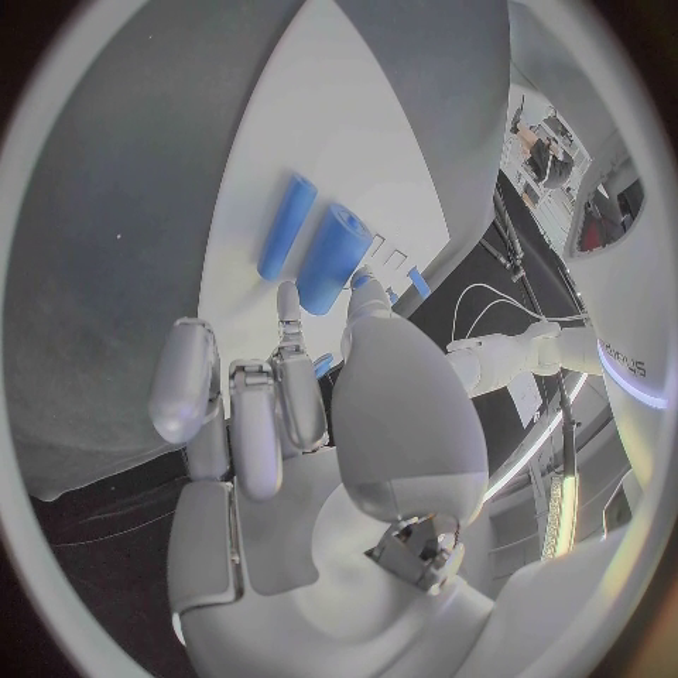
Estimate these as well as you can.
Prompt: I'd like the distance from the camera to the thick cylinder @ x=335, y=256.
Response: ~10.8 cm.

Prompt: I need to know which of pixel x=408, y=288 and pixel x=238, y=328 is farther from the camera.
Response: Pixel x=408, y=288.

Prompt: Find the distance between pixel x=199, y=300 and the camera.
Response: ~10.0 cm.

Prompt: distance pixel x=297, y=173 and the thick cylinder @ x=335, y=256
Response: ~4.3 cm.

